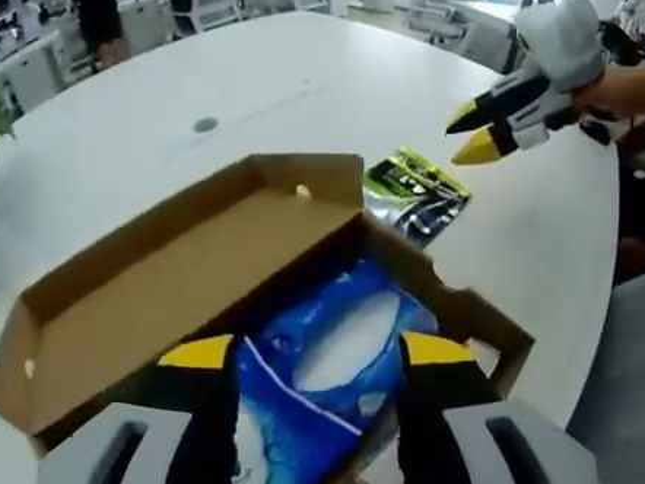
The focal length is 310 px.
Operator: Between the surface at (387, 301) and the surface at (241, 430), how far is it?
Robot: About 5.2 in apart.
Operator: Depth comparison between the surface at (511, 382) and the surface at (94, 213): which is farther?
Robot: The surface at (94, 213) lies farther out.
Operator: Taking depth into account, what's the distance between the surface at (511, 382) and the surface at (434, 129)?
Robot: It's about 15.7 in.
